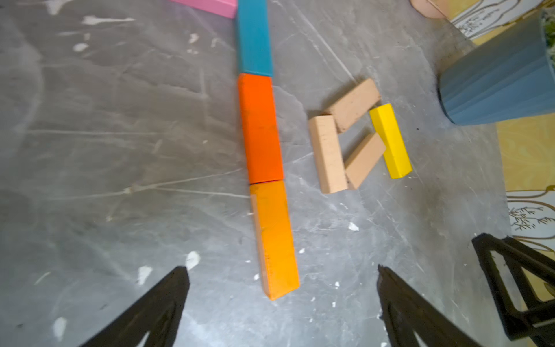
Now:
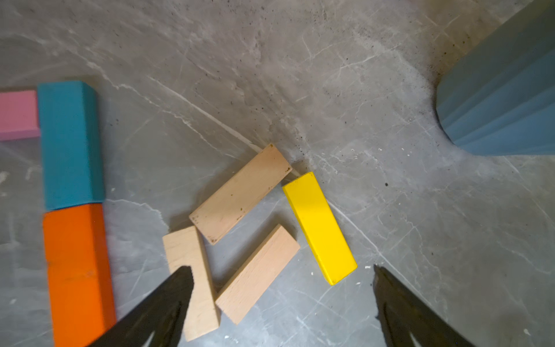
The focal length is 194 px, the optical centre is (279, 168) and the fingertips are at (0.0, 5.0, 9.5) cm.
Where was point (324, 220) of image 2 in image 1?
[397, 137]
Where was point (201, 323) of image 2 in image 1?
[338, 182]
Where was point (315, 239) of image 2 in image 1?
[393, 147]
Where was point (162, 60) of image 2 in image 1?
out of view
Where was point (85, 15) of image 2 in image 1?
out of view
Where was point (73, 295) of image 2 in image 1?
[264, 140]
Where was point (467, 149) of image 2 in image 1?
[453, 119]
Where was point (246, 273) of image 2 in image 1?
[359, 159]
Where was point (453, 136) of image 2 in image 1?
[449, 108]
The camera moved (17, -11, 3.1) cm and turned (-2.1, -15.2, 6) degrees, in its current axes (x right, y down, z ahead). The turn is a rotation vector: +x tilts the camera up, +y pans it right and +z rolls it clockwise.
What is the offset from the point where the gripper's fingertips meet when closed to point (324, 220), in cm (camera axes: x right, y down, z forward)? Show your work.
In image 1: (397, 137)
Lens distortion: small
Without the rotation = (397, 137) rotated by (2.1, 15.2, -6) degrees = (479, 103)
Shift in x = 479 - 324 = 155 px
Pixels from centre = 479 - 279 = 200 px
Depth = (focal length * move right - pixels from centre * move ahead) / shift = (194 * 17 - 200 * 3.1) / 155 = (3298 - 620) / 155 = 2678 / 155 = 17.3 cm
Right of the camera ~ 4.1 cm
Down from the camera ~ 4.3 cm
Offset = (right, down, depth) - fingertips = (4.1, 4.3, 17.3) - (0.0, 5.0, 9.5) = (4.1, -0.7, 7.8) cm
Is that point where the fingertips would close? no
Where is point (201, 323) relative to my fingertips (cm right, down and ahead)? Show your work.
In image 1: (338, 182)
Lens distortion: small
Without the rotation = (338, 182) rotated by (2.1, 15.2, -6) degrees = (402, 166)
Shift in x = 402 - 201 = 201 px
Pixels from centre = 402 - 279 = 123 px
Depth = (focal length * move right - pixels from centre * move ahead) / shift = (194 * 17 - 123 * 3.1) / 201 = (3298 - 381.3) / 201 = 2916.7 / 201 = 14.5 cm
Right of the camera ~ -5.8 cm
Down from the camera ~ 10.9 cm
Offset = (right, down, depth) - fingertips = (-5.8, 10.9, 14.5) - (0.0, 5.0, 9.5) = (-5.8, 5.9, 5.0) cm
Is that point where the fingertips would close? no
